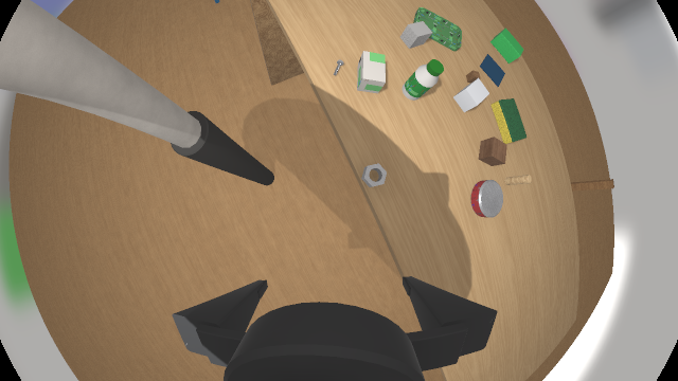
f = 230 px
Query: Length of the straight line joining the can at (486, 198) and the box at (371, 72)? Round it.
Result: approximately 35 cm
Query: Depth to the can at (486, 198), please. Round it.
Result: approximately 43 cm
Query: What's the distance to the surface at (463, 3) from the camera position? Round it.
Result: approximately 50 cm
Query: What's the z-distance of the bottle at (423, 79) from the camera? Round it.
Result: approximately 37 cm
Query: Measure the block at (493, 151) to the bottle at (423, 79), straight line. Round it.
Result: approximately 22 cm
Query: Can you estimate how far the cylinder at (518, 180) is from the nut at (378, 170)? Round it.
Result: approximately 35 cm
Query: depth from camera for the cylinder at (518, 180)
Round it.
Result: approximately 43 cm
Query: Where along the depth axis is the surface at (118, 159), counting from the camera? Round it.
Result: approximately 113 cm
